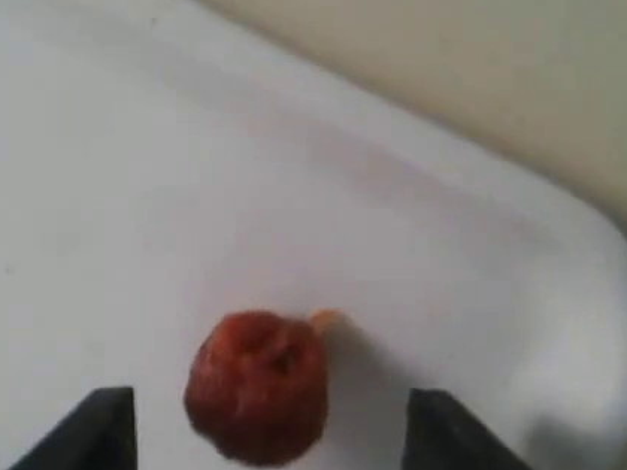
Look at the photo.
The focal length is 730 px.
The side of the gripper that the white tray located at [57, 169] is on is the left.
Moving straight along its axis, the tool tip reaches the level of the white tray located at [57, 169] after 3.7 centimetres.
